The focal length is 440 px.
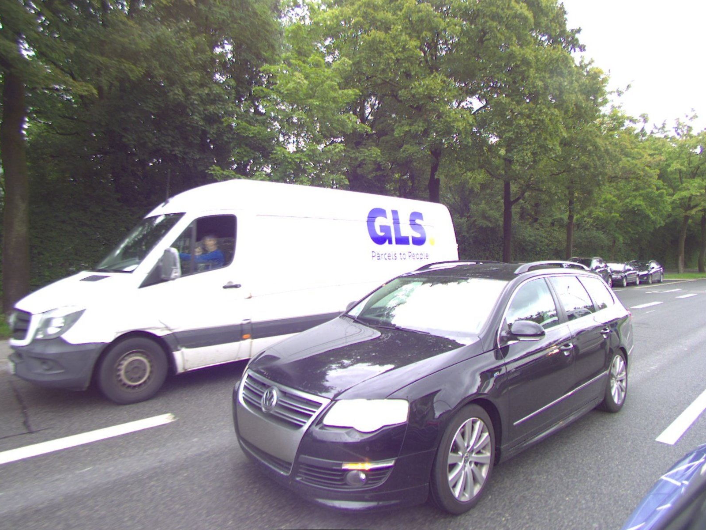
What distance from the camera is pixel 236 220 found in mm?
6002

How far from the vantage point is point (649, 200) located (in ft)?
102

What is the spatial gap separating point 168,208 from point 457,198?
32.2m

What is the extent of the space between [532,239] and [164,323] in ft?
115

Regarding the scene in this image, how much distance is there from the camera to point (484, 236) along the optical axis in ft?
101

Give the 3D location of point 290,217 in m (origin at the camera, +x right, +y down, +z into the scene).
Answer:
(-0.87, -0.63, 6.03)

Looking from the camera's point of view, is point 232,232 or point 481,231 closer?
point 232,232

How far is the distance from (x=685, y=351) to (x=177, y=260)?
7.77 metres

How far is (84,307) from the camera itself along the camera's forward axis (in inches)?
169

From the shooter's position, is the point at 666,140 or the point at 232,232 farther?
the point at 666,140

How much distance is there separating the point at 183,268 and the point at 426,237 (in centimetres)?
469

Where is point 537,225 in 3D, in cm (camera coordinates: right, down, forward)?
(1635, -338, 4018)

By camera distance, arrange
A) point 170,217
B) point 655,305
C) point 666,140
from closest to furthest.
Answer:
point 170,217
point 655,305
point 666,140

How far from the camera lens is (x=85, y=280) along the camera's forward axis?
4.72m

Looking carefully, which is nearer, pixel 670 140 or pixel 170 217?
pixel 170 217

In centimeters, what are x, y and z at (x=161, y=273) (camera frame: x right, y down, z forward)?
(-213, 8, 474)

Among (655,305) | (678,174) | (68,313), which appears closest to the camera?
(68,313)

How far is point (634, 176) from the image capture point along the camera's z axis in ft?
88.2

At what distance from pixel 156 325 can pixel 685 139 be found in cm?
4063

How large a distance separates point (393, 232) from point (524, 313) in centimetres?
369

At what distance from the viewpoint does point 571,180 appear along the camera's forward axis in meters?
24.2

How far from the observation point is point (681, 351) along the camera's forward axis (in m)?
7.39

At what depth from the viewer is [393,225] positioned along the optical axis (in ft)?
24.6
